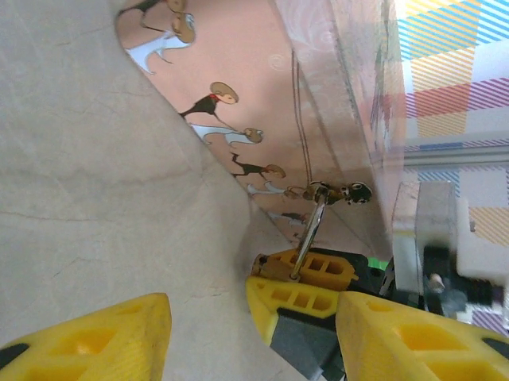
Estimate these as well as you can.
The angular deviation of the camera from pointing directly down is 60 degrees.
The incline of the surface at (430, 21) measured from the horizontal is 87 degrees.
